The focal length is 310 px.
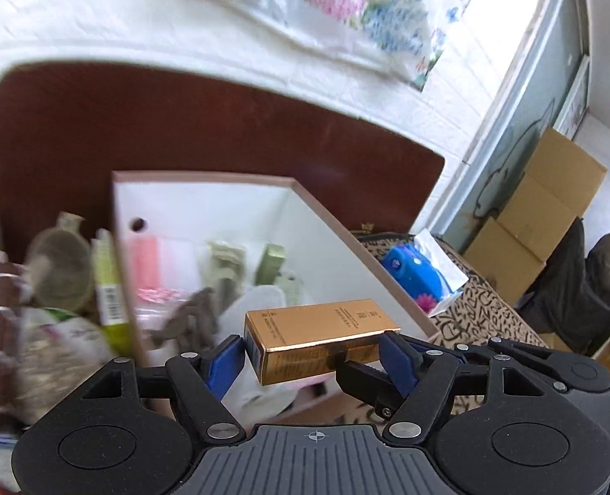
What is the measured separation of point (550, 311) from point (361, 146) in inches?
67.01

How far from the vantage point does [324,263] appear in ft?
1.355

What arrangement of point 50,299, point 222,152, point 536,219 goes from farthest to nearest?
point 536,219 → point 222,152 → point 50,299

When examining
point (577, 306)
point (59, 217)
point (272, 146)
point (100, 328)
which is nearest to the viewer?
point (100, 328)

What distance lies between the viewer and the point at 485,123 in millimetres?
771

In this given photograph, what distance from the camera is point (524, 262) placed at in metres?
1.132

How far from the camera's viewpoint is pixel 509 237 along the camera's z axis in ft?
3.879

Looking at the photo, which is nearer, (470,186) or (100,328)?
(100,328)

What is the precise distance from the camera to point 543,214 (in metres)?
1.048

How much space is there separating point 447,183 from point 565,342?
4.594 ft

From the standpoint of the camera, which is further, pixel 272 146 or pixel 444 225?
pixel 444 225

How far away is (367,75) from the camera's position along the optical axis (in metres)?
0.444

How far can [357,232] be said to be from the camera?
648 millimetres

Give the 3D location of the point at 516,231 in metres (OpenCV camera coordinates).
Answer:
(0.945, -0.084, 1.152)

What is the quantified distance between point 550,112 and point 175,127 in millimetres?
1674

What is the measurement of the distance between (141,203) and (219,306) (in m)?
0.155

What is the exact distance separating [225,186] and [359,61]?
26.7 cm

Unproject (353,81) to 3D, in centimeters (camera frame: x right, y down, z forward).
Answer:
(7.5, -26.5, 43.8)

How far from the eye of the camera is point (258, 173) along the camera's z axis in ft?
1.368

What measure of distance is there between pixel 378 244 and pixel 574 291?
151.1 cm

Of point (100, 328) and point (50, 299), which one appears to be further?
point (50, 299)

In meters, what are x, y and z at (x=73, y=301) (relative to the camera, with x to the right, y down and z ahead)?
(-0.249, 0.053, 0.260)

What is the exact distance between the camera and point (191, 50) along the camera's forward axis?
0.908ft
